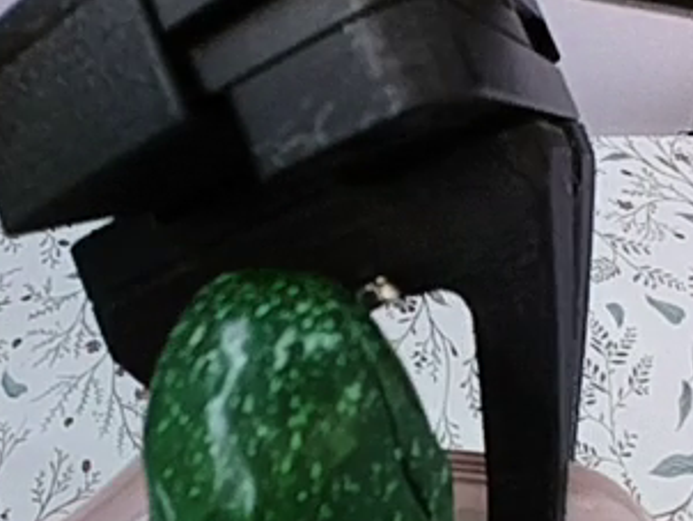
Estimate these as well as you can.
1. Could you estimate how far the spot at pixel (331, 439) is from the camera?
7.0 cm.
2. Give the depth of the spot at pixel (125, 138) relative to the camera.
It's roughly 6.6 cm from the lens.
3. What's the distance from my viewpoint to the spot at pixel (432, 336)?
Roughly 49.4 cm.
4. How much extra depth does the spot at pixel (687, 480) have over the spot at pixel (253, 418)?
Depth difference is 33.7 cm.
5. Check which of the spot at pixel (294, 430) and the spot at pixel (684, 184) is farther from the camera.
I think the spot at pixel (684, 184).
